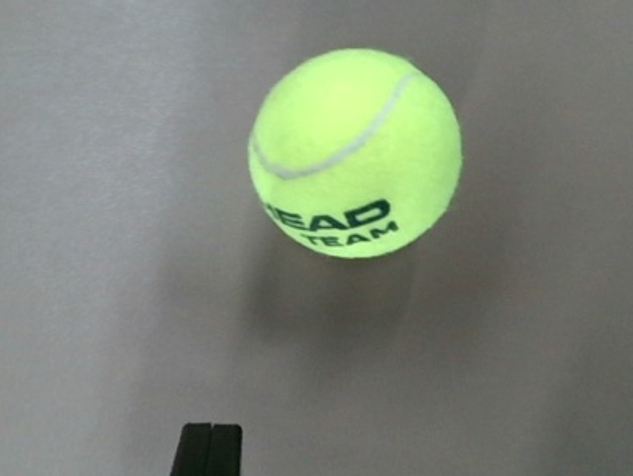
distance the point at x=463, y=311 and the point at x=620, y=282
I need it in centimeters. 6.1 centimetres
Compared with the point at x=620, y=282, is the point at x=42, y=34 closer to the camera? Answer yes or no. Yes
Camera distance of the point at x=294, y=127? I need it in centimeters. 18.0 centimetres
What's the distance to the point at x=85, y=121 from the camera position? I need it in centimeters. 21.9 centimetres
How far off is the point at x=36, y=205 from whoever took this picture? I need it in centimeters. 22.2 centimetres
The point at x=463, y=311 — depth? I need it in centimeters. 24.6 centimetres
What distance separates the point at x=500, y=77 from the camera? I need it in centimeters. 23.4 centimetres
